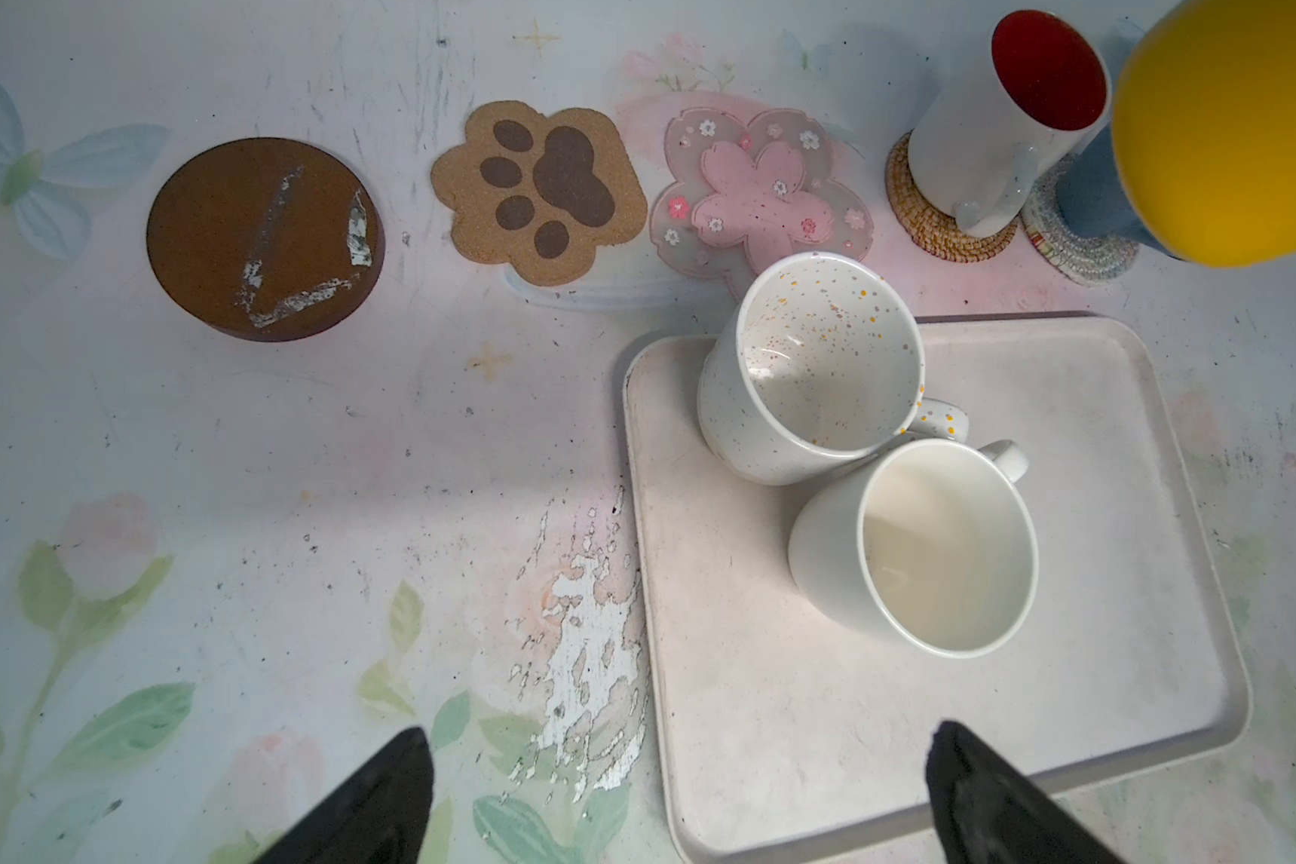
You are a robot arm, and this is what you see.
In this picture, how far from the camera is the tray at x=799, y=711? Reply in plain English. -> In this image, the depth of the tray at x=799, y=711 is roughly 10.9 inches.
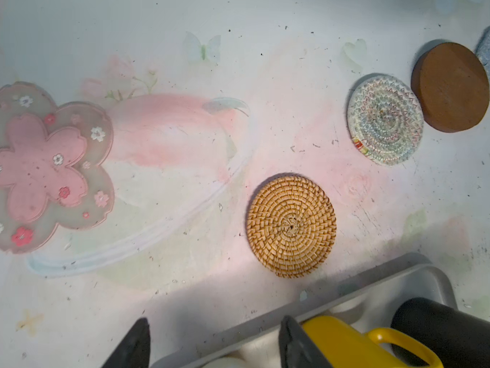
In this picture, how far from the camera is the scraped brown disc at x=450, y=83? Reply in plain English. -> In this image, the depth of the scraped brown disc at x=450, y=83 is roughly 12.4 inches.
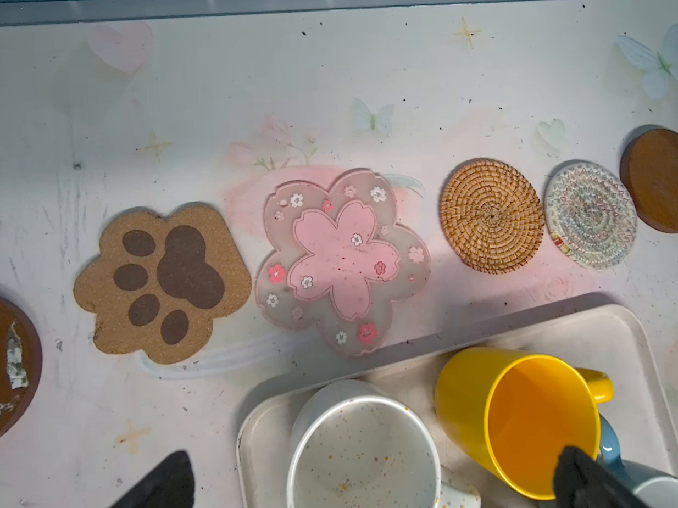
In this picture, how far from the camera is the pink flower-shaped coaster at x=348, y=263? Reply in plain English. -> In this image, the depth of the pink flower-shaped coaster at x=348, y=263 is roughly 12.9 inches.
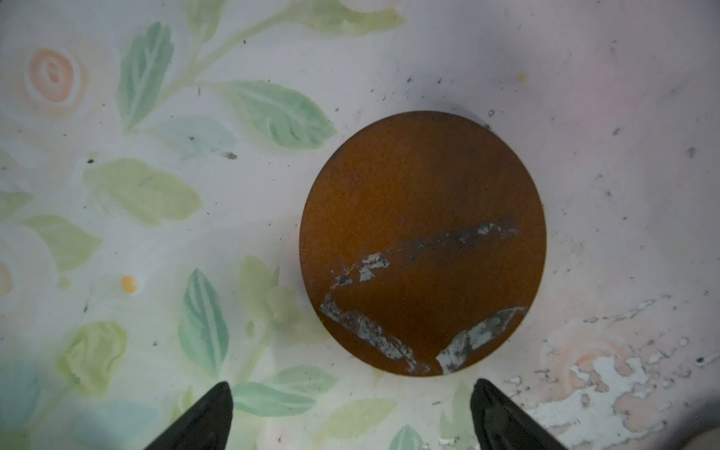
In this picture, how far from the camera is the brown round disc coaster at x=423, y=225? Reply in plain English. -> In this image, the depth of the brown round disc coaster at x=423, y=225 is roughly 4.5 inches.
